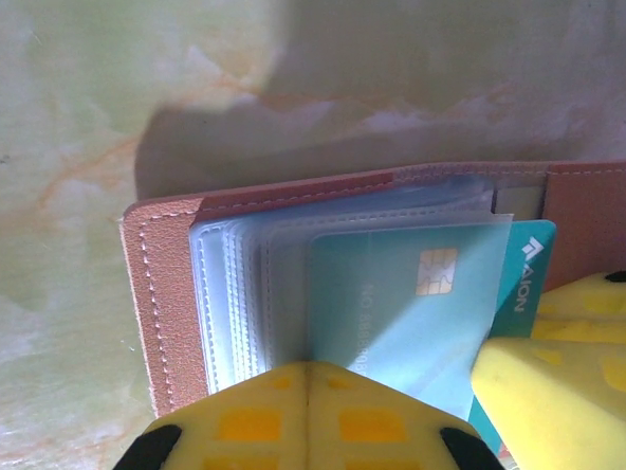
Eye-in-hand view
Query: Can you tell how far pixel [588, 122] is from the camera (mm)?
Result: 119 mm.
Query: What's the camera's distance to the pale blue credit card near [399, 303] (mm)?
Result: It's about 91 mm away.
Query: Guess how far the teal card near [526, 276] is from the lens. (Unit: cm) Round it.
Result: I'd say 9 cm.
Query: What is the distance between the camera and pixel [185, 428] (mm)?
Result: Somewhere near 64 mm.
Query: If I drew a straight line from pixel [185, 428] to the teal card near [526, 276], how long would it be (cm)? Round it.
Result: Straight line: 8 cm.
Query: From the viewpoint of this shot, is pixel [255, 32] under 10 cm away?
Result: yes
